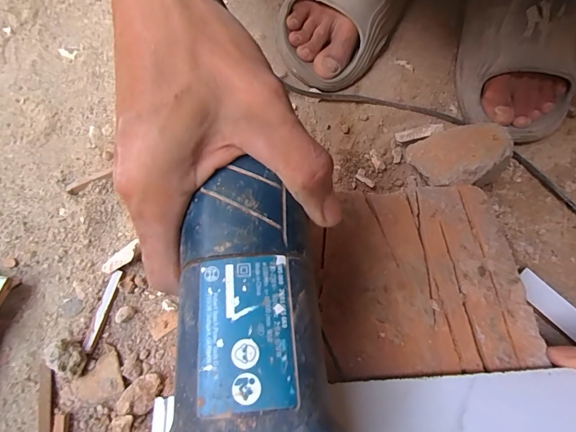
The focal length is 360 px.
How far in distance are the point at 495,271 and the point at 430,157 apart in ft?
0.455

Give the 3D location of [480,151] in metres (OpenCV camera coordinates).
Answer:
(0.173, -0.058, 0.326)

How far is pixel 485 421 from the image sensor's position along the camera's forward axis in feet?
0.662

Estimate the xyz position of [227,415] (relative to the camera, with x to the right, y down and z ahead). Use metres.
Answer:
(-0.021, 0.069, 0.124)

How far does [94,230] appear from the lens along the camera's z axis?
0.329 metres

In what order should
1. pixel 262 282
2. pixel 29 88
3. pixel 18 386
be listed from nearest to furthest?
pixel 262 282, pixel 18 386, pixel 29 88

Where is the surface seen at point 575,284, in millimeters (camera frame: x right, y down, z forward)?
(260, 62, 329)

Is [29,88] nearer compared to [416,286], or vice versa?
[416,286]

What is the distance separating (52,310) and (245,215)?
0.242 meters

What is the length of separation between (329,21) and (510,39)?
189mm

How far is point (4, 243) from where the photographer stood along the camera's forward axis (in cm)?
31.6

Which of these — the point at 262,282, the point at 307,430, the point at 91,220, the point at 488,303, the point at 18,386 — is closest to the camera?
the point at 307,430

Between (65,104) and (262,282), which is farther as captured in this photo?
(65,104)

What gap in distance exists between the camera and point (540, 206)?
371 mm

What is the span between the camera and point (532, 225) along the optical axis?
360 millimetres

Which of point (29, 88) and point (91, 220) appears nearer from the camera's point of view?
point (91, 220)

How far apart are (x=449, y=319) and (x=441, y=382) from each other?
0.044 metres

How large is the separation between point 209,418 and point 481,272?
0.690 ft

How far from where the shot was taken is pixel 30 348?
0.281 m

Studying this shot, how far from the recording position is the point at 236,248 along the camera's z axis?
14.8cm

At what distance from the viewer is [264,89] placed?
0.484 ft

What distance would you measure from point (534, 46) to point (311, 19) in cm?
23.3

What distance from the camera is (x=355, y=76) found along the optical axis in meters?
0.415
